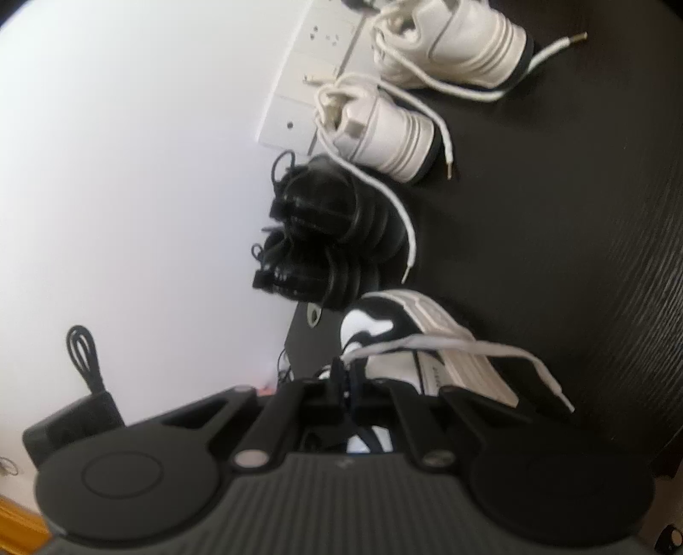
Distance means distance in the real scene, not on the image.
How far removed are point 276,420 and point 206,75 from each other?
515mm

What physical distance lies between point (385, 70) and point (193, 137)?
0.31m

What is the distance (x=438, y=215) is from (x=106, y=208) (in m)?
0.53

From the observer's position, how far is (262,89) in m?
0.41

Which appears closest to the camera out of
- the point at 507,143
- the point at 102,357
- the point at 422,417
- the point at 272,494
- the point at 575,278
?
the point at 272,494

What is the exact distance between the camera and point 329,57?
1.347 feet

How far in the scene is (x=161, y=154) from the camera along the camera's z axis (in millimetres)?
417

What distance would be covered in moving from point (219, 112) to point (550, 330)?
0.51 meters

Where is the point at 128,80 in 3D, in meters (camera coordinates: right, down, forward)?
(-0.340, -0.330, 0.327)

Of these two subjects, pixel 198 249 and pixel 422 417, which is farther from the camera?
pixel 198 249

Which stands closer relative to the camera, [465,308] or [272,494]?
[272,494]

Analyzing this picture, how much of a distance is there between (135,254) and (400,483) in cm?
59.9

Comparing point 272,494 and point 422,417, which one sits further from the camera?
point 422,417

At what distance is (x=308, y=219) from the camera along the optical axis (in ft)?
1.04

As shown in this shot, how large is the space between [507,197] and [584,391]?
0.16 m

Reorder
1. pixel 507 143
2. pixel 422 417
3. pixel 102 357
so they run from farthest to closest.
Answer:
pixel 102 357 > pixel 507 143 > pixel 422 417

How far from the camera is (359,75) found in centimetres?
29.3

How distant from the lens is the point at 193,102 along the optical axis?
390 millimetres

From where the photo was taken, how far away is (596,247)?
15.7 centimetres

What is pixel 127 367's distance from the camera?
59.3cm

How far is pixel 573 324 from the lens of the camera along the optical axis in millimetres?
169

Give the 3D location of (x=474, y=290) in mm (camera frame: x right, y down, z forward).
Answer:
(109, 0, 251)

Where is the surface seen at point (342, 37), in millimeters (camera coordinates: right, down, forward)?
(-3, -412, 394)
